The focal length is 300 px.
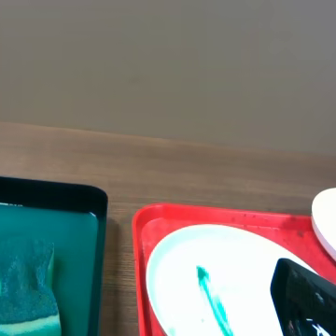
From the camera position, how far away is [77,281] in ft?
0.912

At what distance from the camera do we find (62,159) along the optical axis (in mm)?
474

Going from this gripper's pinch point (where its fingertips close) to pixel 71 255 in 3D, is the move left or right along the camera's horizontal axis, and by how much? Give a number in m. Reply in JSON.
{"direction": "left", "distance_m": 0.085}

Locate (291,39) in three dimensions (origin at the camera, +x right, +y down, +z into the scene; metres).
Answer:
(0.215, -0.227, 0.571)

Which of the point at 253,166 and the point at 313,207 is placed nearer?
the point at 313,207

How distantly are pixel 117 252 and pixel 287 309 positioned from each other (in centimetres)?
25.5

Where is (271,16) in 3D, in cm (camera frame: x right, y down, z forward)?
(17.3, -25.8, 54.4)

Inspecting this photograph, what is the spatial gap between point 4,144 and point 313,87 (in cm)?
58.2

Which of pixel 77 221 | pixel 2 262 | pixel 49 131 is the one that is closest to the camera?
pixel 2 262

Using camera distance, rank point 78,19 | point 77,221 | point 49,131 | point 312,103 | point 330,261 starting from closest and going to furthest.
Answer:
point 77,221, point 330,261, point 78,19, point 49,131, point 312,103

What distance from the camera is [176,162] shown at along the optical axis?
1.785 feet

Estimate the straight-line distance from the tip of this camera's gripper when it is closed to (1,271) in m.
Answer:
0.204

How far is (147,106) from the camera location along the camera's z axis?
586 millimetres

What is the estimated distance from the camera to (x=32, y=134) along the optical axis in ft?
1.732

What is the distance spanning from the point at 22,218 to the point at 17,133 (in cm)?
25.1

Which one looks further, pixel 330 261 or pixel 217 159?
pixel 217 159

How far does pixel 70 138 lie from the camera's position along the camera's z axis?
54.2 cm

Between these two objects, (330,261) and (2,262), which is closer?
(2,262)

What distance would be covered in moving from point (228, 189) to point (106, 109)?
0.269 meters

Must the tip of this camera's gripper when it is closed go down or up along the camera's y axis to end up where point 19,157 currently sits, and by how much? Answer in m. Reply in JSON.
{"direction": "up", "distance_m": 0.050}

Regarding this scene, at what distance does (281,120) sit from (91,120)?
38.2 cm

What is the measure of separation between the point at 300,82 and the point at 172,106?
24.7 cm

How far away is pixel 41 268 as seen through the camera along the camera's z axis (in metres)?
0.253

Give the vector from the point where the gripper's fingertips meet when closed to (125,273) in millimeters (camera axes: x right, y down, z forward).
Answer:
(-28, 73, 209)

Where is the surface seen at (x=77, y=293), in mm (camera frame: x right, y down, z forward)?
(-83, 115, 267)

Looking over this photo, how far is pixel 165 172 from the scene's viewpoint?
1.650ft

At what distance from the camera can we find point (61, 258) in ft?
0.972
